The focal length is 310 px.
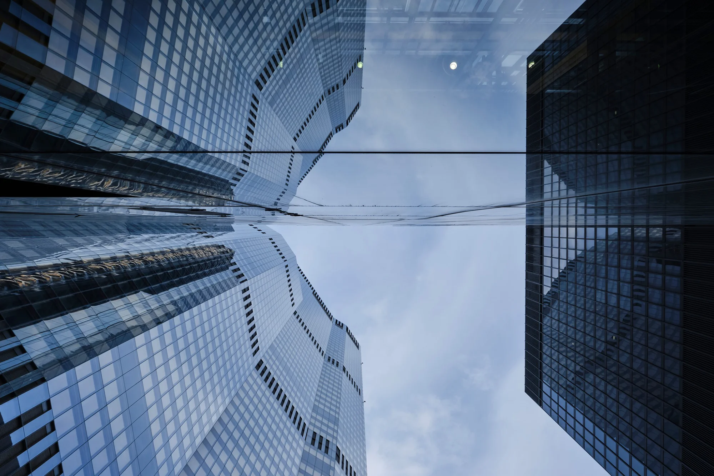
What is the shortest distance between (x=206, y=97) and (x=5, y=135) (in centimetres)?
2226

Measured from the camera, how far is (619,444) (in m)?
24.5

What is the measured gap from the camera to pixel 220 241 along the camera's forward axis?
7450 cm

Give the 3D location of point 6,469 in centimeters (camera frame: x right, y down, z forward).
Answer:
(-2094, 1385, 1866)

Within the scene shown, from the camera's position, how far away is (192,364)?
1663 inches

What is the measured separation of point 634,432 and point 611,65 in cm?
2584

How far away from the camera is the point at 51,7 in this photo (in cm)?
1612

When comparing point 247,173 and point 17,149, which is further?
point 247,173

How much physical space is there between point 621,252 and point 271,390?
75350 millimetres

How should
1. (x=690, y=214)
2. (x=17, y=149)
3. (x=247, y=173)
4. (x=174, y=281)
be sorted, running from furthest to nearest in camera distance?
(x=247, y=173) → (x=174, y=281) → (x=17, y=149) → (x=690, y=214)

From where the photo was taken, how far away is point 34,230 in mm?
34500

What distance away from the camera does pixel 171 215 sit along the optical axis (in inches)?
1511

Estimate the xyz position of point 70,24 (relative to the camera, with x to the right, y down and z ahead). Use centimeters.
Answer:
(-1611, -1200, 1758)

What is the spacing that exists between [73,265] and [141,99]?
18.4 m

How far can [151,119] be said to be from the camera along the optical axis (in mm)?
28266

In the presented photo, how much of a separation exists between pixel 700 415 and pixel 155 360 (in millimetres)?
45459

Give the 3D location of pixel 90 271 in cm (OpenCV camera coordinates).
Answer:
(-2776, 350, 3256)

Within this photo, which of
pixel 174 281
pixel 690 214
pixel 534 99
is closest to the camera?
pixel 534 99

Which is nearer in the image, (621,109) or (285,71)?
(621,109)

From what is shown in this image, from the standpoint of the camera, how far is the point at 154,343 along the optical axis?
34375 mm

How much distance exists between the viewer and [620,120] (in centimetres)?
1501

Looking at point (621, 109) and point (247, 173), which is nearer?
point (621, 109)

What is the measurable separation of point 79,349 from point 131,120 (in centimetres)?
1939
